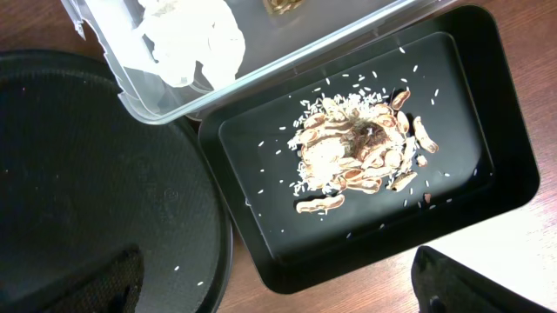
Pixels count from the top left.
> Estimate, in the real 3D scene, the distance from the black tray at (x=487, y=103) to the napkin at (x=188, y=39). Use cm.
29.0
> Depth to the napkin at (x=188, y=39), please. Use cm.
24.9
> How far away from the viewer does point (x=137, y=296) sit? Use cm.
9.3
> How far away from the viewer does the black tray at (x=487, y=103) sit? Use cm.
27.3
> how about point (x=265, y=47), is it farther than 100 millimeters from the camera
yes
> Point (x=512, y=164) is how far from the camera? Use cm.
27.5
